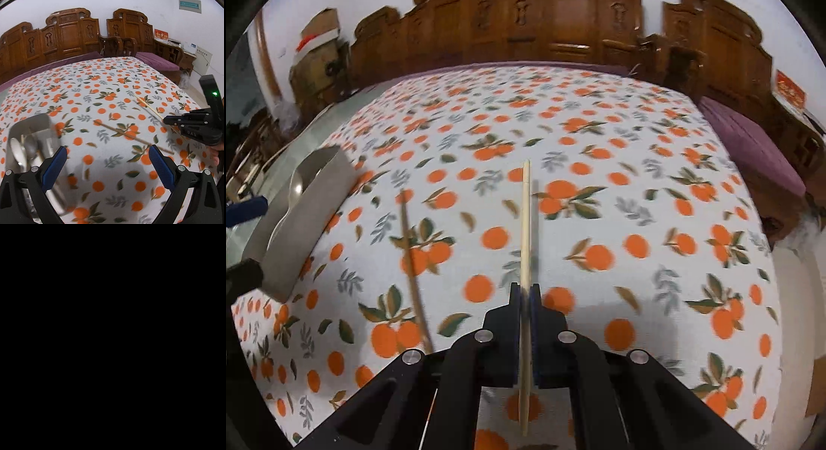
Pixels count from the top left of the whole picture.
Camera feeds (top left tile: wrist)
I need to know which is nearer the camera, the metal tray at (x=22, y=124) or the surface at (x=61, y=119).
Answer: Should be the metal tray at (x=22, y=124).
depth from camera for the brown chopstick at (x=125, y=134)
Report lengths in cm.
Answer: Estimated at 23.5 cm.
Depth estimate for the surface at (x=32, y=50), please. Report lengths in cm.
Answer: Depth: 80.0 cm.
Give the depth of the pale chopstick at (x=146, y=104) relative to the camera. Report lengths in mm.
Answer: It's roughly 303 mm from the lens.
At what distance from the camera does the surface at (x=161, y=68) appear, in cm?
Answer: Maybe 86.8 cm.
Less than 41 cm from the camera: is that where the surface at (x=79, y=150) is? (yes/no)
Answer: Yes
